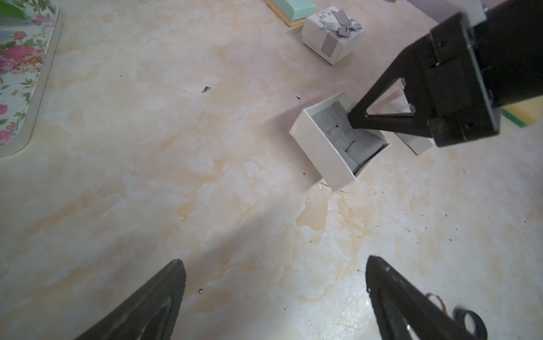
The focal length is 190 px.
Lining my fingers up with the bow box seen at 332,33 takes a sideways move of 8.7 cm to the right.
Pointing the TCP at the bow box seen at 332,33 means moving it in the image up.
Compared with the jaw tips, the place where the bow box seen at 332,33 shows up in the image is higher.
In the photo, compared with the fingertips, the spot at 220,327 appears lower.
